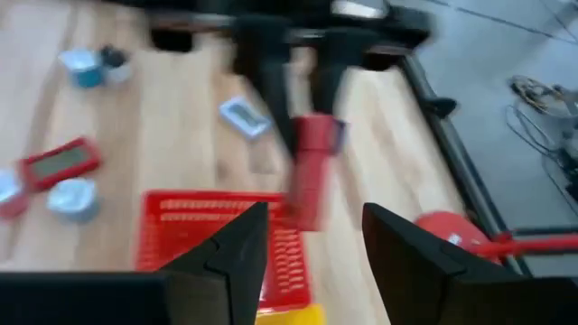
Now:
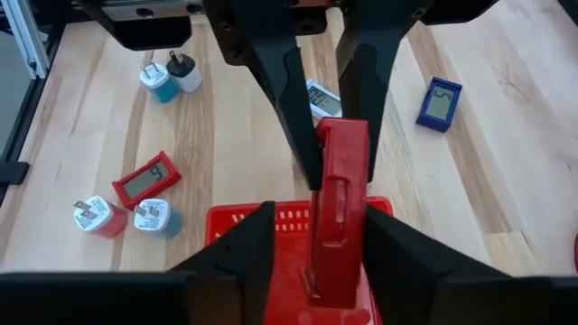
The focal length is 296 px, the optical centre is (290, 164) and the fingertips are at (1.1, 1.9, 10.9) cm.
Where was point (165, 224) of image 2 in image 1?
[88, 205]
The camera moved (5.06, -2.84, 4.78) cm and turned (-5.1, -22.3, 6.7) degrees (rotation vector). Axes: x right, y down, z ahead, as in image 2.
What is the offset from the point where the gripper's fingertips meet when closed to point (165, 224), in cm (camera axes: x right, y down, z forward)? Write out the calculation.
Same point in image 1: (88, 205)
Lens distortion: small
With the camera's turn undone = (88, 205) rotated by (5.1, 22.3, -6.7) degrees = (231, 187)
Disparity in x = 231 - 165 = 66 px
Pixels from centre = 231 - 290 = -59 px
Depth = (focal length * move right - pixels from centre * move ahead) / disparity = (296 * 5.06 - (-59) * 4.78) / 66 = (1497.76 - (-282.02)) / 66 = 1779.78 / 66 = 27.0 cm
Right of the camera = (x - centre x) * depth / focal length = (165 - 290) * 27.0 / 296 = -11.4 cm
Down from the camera = (y - centre y) * depth / focal length = (224 - 164) * 27.0 / 296 = 5.5 cm
From the fingertips = (right, down, depth) - fingertips = (-11.4, 5.5, 27.0) - (1.1, 1.9, 10.9) = (-12.5, 3.6, 16.1) cm
Between the fingers? no
